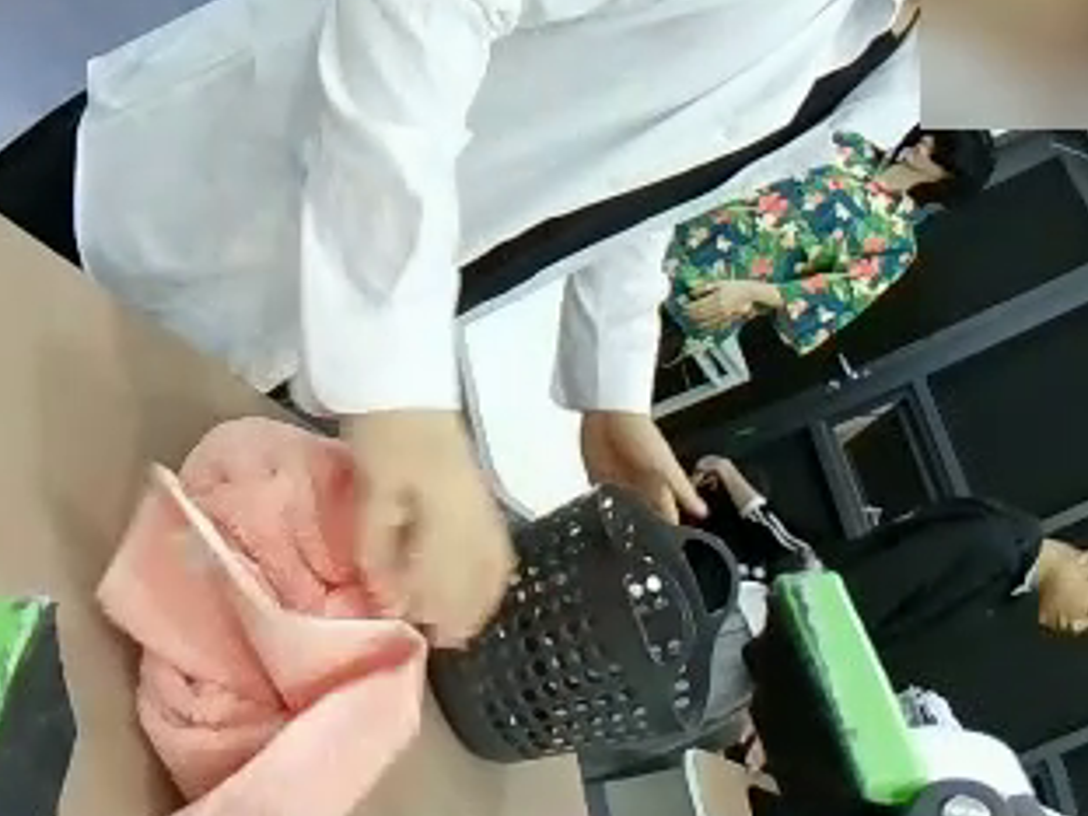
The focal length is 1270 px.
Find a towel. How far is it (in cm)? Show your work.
Location: (278, 684)
Endpoints: (136, 689), (401, 622)
Size in the image = sqrt((401 - 136)^2 + (689 - 622)^2) = 273 px
Real size: about 17.0 cm
Depth = focal length * real size / size in the image = 1270 * 17.0 / 273 = 79.1 cm
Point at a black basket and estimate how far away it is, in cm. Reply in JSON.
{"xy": [589, 663], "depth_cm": 100.6}
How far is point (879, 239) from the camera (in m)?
2.824
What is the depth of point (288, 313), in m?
0.966
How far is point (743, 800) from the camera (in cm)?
215.1
